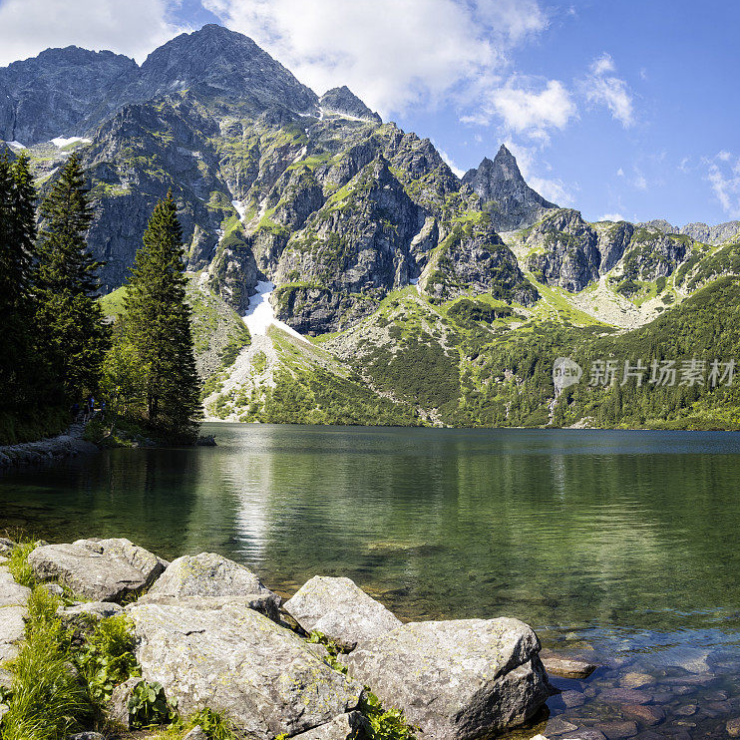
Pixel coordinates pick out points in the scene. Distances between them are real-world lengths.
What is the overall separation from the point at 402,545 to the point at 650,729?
62.5 feet

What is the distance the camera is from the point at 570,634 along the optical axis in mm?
17060

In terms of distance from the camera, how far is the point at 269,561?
25.4 meters

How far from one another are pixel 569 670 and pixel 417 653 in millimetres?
4800

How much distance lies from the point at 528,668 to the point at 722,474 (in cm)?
7413

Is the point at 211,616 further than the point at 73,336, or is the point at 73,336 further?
the point at 73,336

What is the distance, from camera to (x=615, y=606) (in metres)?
20.0

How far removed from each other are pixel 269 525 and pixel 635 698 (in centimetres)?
2501

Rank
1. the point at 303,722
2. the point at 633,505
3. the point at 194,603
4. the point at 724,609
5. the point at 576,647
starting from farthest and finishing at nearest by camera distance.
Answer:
the point at 633,505
the point at 724,609
the point at 576,647
the point at 194,603
the point at 303,722

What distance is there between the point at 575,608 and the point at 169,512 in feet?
86.9

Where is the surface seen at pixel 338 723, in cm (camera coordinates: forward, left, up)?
(859, 50, -562)

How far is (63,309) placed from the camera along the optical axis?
68208 mm

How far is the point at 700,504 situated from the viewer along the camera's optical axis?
151 feet

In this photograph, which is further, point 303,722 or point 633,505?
point 633,505

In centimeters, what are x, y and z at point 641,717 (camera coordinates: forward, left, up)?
(1197, -605, -774)

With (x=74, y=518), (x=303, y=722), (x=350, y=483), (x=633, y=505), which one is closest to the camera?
(x=303, y=722)

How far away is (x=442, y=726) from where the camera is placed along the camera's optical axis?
11087mm

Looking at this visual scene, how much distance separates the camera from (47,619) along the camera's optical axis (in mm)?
10459

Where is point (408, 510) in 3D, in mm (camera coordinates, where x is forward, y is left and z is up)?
(41926, -2980, -10882)

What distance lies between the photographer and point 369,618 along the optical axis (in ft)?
49.2

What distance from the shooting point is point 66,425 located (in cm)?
6965

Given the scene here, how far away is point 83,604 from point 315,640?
5.78 meters

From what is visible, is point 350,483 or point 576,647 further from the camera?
point 350,483
